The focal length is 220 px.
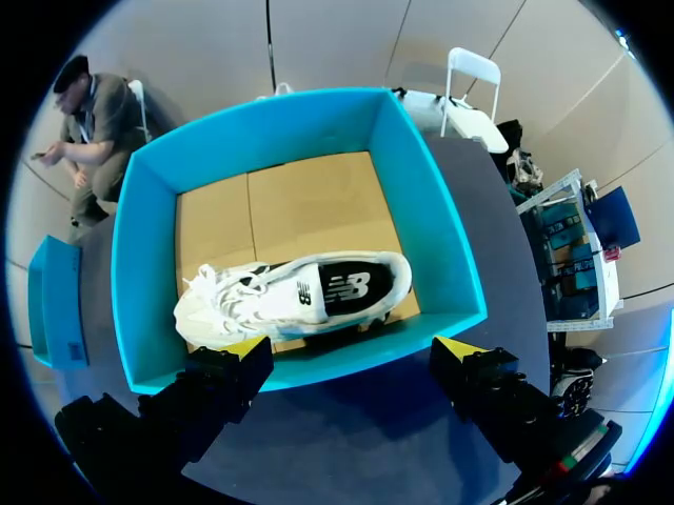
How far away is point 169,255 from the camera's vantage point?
0.836 feet

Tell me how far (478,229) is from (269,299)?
1.206ft

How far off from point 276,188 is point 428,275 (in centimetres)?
25.4

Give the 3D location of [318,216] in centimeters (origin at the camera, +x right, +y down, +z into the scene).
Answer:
(-4.9, -6.3, 32.0)

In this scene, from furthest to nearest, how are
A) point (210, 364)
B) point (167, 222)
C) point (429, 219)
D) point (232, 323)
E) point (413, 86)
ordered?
1. point (413, 86)
2. point (167, 222)
3. point (429, 219)
4. point (232, 323)
5. point (210, 364)

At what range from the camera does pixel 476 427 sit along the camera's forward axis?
0.27 m

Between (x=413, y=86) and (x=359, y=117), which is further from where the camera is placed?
(x=413, y=86)

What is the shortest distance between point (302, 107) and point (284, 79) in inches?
50.72

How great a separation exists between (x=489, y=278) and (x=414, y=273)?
16.4 cm

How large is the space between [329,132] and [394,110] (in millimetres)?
104

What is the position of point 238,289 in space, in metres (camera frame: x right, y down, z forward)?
(-0.112, 0.031, 0.198)

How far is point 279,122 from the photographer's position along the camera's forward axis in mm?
242

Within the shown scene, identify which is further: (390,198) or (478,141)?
(478,141)

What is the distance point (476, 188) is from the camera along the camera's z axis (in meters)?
0.39

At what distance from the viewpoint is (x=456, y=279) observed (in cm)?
20.8

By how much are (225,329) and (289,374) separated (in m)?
0.09

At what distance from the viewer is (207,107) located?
3.103 ft

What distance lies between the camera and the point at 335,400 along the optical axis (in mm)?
264

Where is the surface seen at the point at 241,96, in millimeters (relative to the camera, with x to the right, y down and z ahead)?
(-704, -1039, 1002)

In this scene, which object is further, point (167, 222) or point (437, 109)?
point (437, 109)

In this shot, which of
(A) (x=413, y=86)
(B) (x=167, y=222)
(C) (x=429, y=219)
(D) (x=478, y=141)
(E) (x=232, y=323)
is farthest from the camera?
(A) (x=413, y=86)

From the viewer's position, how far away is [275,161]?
31.8cm

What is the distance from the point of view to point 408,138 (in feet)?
0.74
